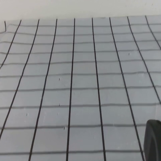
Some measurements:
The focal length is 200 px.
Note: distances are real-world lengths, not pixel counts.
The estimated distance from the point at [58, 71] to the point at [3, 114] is 0.129 m.
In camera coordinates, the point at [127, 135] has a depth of 0.283 m.
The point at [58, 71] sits 0.393 m from the camera.
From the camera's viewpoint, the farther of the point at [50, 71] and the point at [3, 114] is the point at [50, 71].
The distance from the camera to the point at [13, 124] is 0.297 m.
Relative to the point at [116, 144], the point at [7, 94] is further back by 0.074 m.
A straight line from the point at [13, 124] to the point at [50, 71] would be 0.132 m long.
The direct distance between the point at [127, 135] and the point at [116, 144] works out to 0.023 m.
